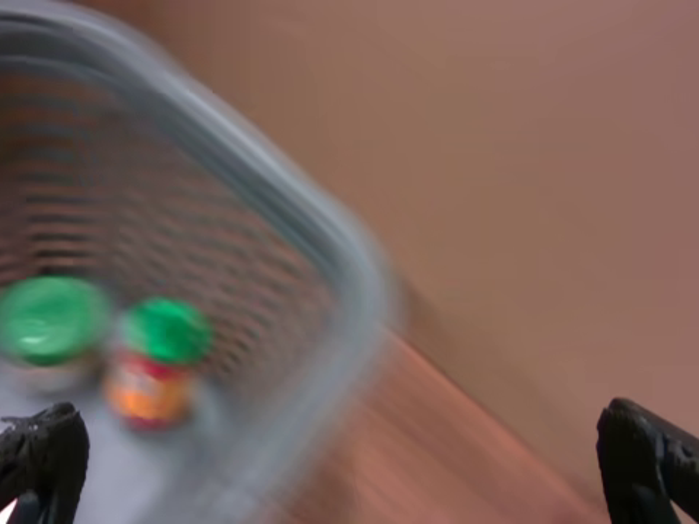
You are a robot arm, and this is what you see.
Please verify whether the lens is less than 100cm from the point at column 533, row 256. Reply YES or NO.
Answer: YES
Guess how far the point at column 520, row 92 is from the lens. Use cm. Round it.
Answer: 37cm
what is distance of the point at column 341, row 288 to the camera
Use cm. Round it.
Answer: 27cm
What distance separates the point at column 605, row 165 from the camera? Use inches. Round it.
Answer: 14in
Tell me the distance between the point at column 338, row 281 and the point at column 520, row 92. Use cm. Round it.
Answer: 22cm
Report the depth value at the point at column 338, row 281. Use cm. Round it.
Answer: 28cm
